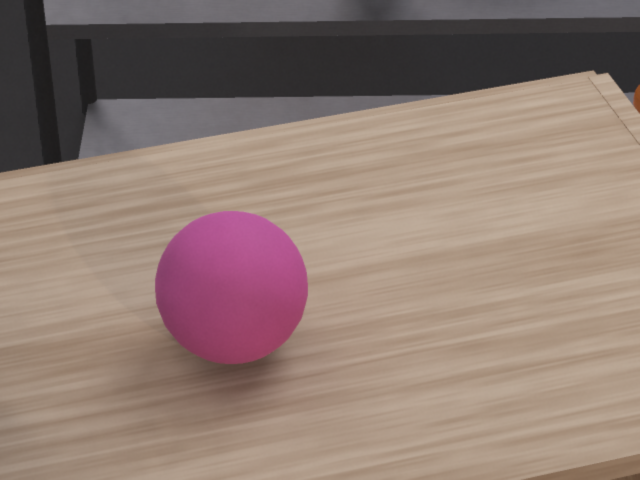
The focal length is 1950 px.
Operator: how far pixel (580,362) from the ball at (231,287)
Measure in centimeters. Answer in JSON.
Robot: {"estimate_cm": 9.6}
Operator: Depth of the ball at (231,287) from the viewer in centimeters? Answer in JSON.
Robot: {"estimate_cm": 48.7}
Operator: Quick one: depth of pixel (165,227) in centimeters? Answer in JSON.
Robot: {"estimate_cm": 56.2}
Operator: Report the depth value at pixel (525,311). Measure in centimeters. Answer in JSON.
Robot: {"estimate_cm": 52.8}
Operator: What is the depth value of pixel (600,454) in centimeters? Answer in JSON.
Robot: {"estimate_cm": 48.3}
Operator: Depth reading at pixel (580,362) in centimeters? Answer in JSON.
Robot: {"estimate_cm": 51.1}
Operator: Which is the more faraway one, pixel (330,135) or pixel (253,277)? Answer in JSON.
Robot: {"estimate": "pixel (330,135)"}
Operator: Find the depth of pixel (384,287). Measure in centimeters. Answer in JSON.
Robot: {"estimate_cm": 53.8}
